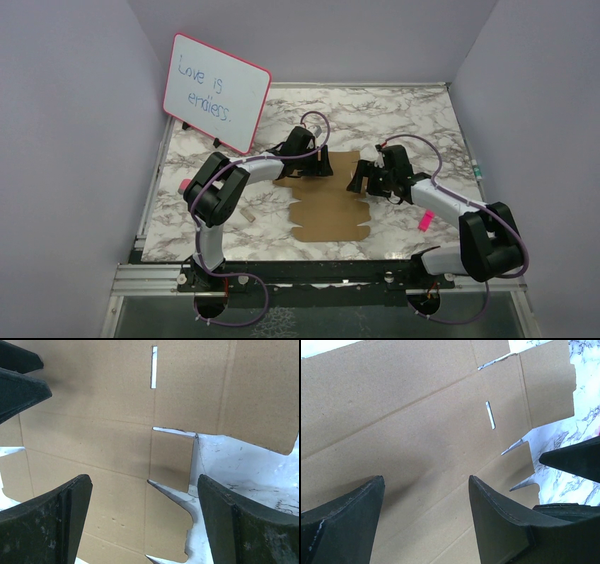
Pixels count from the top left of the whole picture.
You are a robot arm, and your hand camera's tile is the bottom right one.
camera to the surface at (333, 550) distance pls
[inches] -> About 2.8 inches
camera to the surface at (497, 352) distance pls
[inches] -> About 7.7 inches
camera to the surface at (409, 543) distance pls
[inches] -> About 6.9 inches
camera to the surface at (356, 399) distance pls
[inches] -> About 5.1 inches
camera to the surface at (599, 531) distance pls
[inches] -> About 1.5 inches
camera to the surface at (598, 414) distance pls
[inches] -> About 14.0 inches
